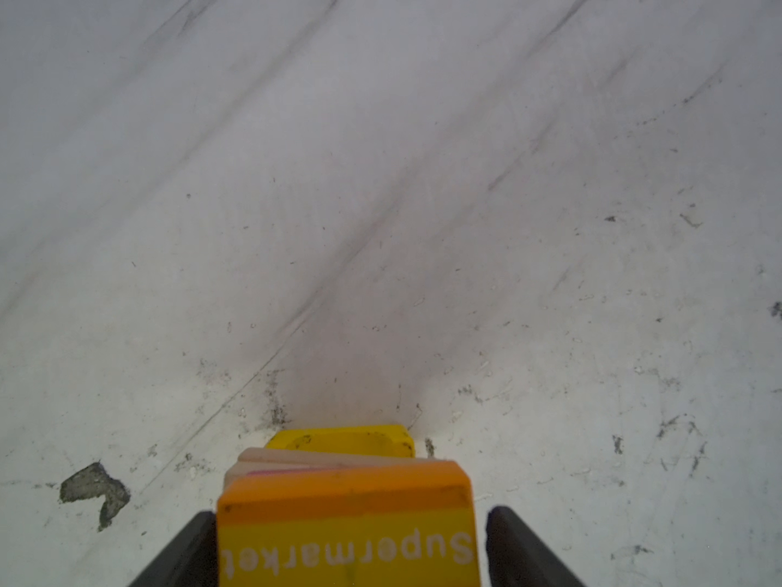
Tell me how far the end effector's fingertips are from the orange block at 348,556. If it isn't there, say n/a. 1.3 centimetres
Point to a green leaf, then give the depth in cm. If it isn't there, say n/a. n/a
